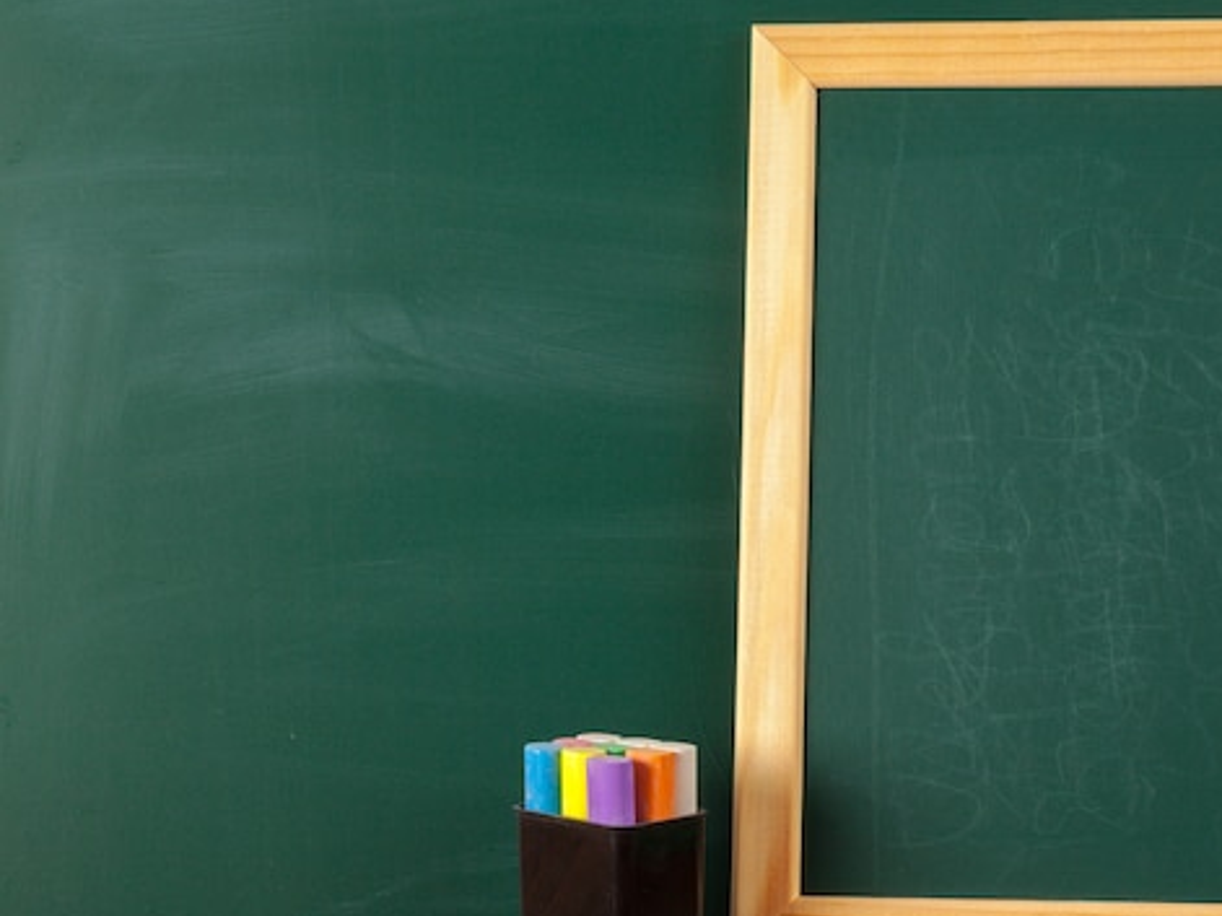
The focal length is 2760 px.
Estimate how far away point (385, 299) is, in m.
1.054
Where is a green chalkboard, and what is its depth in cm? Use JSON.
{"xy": [1093, 494], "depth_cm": 102.1}
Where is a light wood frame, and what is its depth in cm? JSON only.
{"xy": [787, 470], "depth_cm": 102.5}
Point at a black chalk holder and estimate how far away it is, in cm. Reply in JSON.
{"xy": [611, 904], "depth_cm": 96.4}
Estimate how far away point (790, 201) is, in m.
1.033
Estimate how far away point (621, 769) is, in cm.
96.4
